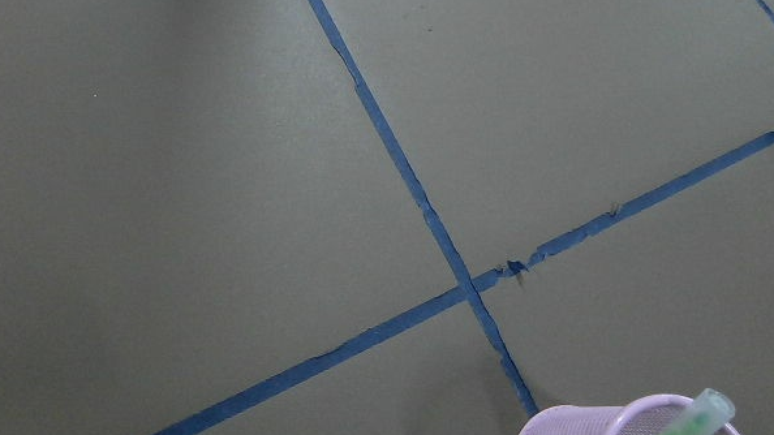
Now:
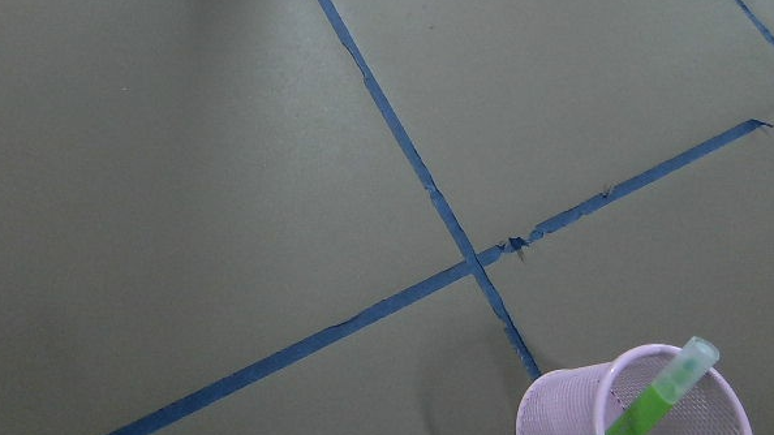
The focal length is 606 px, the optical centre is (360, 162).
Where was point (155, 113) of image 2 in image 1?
[128, 123]
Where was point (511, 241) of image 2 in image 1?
[510, 265]
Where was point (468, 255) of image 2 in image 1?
[463, 280]
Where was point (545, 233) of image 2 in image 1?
[546, 256]
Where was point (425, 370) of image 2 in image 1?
[413, 406]
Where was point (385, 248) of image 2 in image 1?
[373, 271]
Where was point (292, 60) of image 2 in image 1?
[278, 64]
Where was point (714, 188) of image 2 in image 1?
[730, 206]
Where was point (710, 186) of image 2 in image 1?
[726, 205]
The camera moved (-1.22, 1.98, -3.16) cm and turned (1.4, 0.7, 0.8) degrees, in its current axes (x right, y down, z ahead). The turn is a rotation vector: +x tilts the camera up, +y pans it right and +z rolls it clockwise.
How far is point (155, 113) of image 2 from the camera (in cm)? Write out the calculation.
In image 1: (128, 123)
Lens distortion: small
Without the rotation = (128, 123) rotated by (-1.4, -0.7, -0.8) degrees = (119, 141)
Disparity in x = 119 - 155 = -36 px
Pixels from centre = 119 - 360 = -241 px
Depth = (focal length * move right - pixels from centre * move ahead) / disparity = (606 * (-1.22) - (-241) * (-3.16)) / (-36) = (-739.32 - 761.56) / (-36) = -1500.88 / (-36) = 41.7 cm
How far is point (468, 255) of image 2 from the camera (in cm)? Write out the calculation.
In image 1: (463, 280)
Lens distortion: small
Without the rotation = (463, 280) rotated by (-1.4, -0.7, -0.8) degrees = (458, 294)
Disparity in y = 294 - 255 = 39 px
Pixels from centre = 294 - 162 = 132 px
Depth = (focal length * move down - pixels from centre * move ahead) / disparity = (606 * 1.98 - 132 * (-3.16)) / 39 = (1199.88 - (-417.12)) / 39 = 1617 / 39 = 41.5 cm
